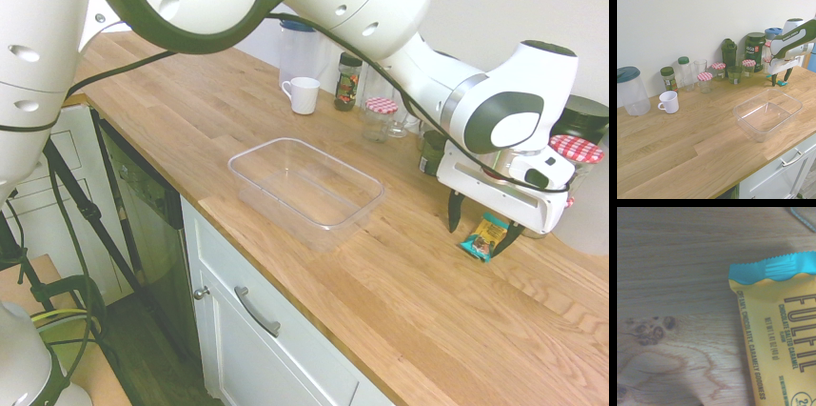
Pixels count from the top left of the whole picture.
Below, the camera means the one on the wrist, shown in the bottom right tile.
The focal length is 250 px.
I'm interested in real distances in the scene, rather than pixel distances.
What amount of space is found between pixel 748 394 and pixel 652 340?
0.222 ft

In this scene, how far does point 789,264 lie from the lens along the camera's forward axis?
149 millimetres

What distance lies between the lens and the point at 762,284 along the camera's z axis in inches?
5.90

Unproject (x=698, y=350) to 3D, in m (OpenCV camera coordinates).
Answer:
(-0.012, 0.028, 0.157)

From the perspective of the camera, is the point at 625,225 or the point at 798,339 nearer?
the point at 798,339

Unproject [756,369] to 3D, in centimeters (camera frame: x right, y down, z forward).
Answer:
(2.3, 3.6, 14.4)

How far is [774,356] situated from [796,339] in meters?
0.02

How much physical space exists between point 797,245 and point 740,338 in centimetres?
7.3

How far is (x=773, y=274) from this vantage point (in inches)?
5.91

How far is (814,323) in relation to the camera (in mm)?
144

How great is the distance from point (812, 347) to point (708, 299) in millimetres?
69

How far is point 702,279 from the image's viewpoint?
16.4cm

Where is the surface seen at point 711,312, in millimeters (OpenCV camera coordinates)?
(-3, 4, 161)

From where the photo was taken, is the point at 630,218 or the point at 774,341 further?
the point at 630,218

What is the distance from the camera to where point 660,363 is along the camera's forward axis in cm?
15.5

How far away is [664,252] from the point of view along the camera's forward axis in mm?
165

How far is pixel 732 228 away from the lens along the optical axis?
169mm

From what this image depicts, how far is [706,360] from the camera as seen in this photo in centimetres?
15.7

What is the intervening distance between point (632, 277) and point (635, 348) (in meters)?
0.04

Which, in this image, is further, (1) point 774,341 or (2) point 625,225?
(2) point 625,225

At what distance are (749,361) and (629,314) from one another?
0.08 metres
